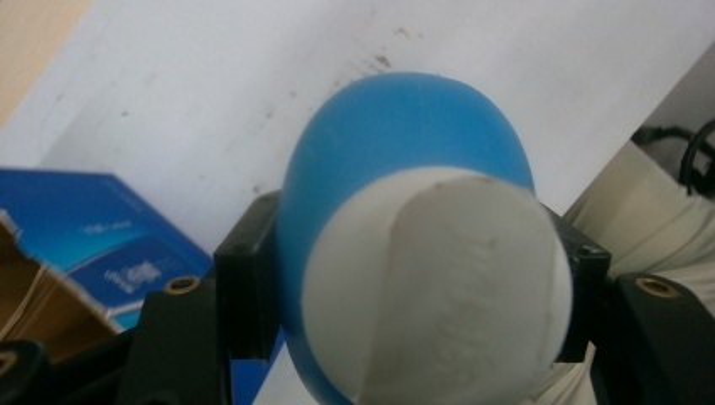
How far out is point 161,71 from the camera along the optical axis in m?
0.367

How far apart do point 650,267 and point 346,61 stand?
0.482 m

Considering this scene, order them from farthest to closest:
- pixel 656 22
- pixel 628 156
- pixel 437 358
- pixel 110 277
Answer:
pixel 628 156
pixel 656 22
pixel 110 277
pixel 437 358

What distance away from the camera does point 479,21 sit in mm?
356

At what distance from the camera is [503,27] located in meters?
0.355

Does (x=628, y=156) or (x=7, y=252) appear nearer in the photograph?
(x=7, y=252)

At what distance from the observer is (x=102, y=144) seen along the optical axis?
374mm

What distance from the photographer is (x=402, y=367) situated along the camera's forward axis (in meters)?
0.061

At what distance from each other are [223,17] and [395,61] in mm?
177

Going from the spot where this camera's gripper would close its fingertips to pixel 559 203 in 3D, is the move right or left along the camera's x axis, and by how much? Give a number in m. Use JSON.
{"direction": "right", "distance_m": 0.193}

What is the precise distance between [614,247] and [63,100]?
2.265 feet

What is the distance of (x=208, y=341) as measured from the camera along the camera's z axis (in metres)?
0.060

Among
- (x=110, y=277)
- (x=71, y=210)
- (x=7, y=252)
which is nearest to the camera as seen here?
(x=110, y=277)

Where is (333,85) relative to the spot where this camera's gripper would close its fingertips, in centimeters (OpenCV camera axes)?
(-3.4, -12.4, 25.0)

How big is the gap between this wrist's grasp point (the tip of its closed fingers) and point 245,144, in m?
0.292

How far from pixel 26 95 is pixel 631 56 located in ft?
1.994

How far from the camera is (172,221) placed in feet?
1.238

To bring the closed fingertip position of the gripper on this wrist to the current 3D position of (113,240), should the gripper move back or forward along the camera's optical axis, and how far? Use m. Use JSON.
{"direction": "forward", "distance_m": 0.170}

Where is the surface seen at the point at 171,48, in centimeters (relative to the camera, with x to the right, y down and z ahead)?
(-18.8, -15.6, 36.5)

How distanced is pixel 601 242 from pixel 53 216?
0.615 m

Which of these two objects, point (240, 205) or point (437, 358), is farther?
point (240, 205)

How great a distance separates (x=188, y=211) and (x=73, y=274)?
155mm

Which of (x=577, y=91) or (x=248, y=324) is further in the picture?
(x=577, y=91)

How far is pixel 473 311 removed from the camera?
2.37 inches

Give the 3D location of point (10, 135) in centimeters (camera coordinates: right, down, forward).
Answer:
(-35.9, -6.9, 37.6)

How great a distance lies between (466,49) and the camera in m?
0.358

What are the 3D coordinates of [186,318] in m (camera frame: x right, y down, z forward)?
(-0.030, 0.020, 0.064)
